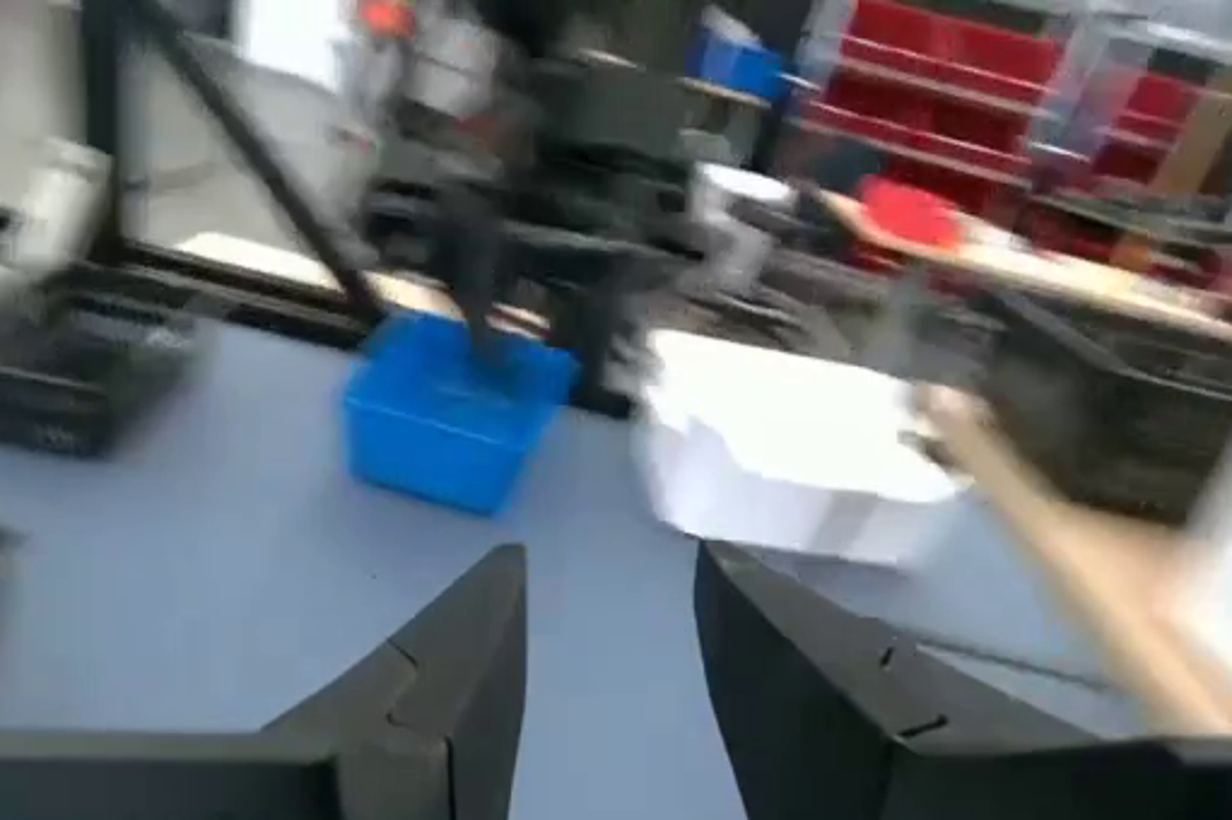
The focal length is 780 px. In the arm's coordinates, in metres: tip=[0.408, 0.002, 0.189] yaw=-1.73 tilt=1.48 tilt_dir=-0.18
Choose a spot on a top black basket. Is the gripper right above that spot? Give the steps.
Top black basket: at (1122, 394)
Where the gripper would land: below the image
Offset right in the image: about 0.187 m
Offset up in the image: about 0.148 m
Image right, in the arm's axes = (cos(yaw), sin(yaw)) = (cos(-1.73), sin(-1.73)) = (-0.159, -0.987)
Image up, in the arm's axes = (-sin(yaw), cos(yaw)) = (0.987, -0.159)
Move = offset right * image right + offset up * image up = 0.187 * (-0.159, -0.987) + 0.148 * (0.987, -0.159) = (0.116, -0.208) m
Goal = tip + move = (0.408, 0.002) + (0.116, -0.208) = (0.524, -0.206) m
Length of the move = sqrt(0.116^2 + (-0.208)^2) = 0.238 m
Lined up (within 0.02 m)? 0.238 >= 0.02, so no
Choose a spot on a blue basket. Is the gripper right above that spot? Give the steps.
Blue basket: at (430, 435)
Where the gripper would land: below the image
Offset right in the image: about -0.043 m
Offset up in the image: about 0.292 m
Image right, in the arm's axes = (cos(yaw), sin(yaw)) = (cos(-1.73), sin(-1.73)) = (-0.159, -0.987)
Image up, in the arm's axes = (-sin(yaw), cos(yaw)) = (0.987, -0.159)
Move = offset right * image right + offset up * image up = -0.043 * (-0.159, -0.987) + 0.292 * (0.987, -0.159) = (0.295, -0.004) m
Goal = tip + move = (0.408, 0.002) + (0.295, -0.004) = (0.703, -0.002) m
Length of the move = sqrt(0.295^2 + (-0.004)^2) = 0.295 m
Lined up (within 0.02 m)? 0.295 >= 0.02, so no
